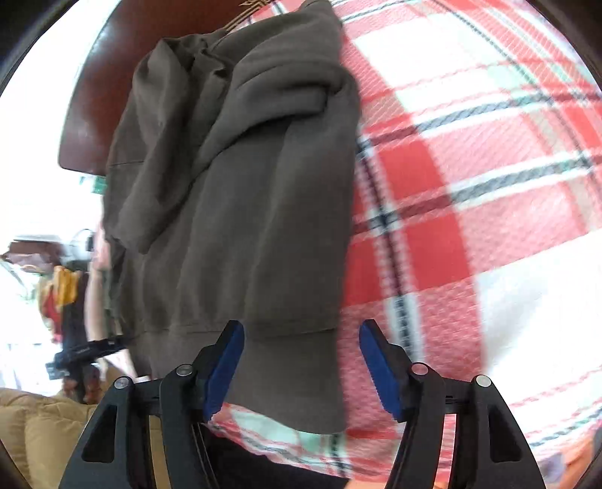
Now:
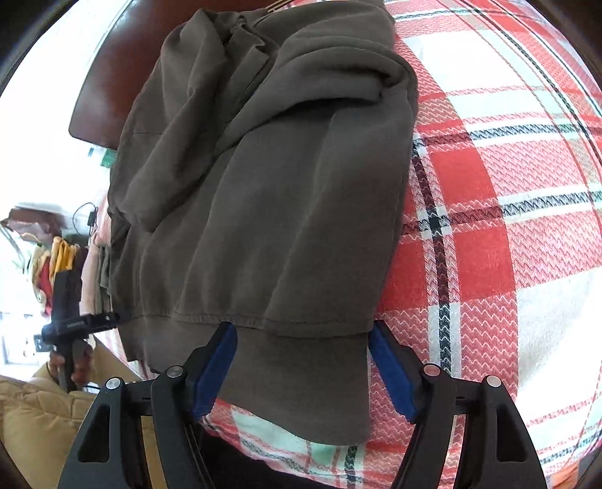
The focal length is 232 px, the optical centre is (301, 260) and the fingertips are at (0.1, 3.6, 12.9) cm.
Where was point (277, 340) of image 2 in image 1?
[255, 341]
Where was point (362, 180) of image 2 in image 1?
[313, 188]
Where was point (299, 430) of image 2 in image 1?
[286, 420]
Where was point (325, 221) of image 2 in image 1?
[285, 229]
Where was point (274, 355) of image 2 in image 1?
[255, 355]
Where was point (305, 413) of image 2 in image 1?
[288, 402]
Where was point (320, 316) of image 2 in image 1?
[287, 315]
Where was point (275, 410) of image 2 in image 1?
[264, 404]
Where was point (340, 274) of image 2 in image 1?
[301, 276]
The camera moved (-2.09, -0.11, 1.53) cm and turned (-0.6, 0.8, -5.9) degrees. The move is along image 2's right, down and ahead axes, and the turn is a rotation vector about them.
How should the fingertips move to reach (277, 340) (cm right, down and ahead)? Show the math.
Match in image 1: (255, 341)
Lens distortion: small
Corrected for the turn = (255, 341) rotated by (0.6, -0.8, 5.9) degrees = (244, 333)
Shift in x = 244 − 277 = -33 px
Pixels from centre = 244 − 301 = -57 px
Depth = (focal length × move right − pixels from centre × move ahead) / shift = (232 × (-2.09) − (-57) × 1.53) / (-33) = (-484.88 − (-87.21)) / (-33) = -397.67 / (-33) = 12.1 cm
Right of the camera ≈ -1.3 cm
Down from the camera ≈ 4.4 cm
Offset = (right, down, depth) − fingertips = (-1.3, 4.4, 12.1) − (0.1, 3.6, 12.9) = (-1.4, 0.8, -0.8) cm
Between the fingers? yes
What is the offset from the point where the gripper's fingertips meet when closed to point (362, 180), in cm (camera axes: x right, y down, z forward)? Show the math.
Match in image 1: (313, 188)
Lens distortion: too large to triangulate
Depth by eye ≈ 12.0 cm
Right of the camera ≈ 3.4 cm
Down from the camera ≈ -4.5 cm
Offset = (right, down, depth) − fingertips = (3.4, -4.5, 12.0) − (0.1, 3.6, 12.9) = (3.3, -8.1, -0.9) cm
Between the fingers? no
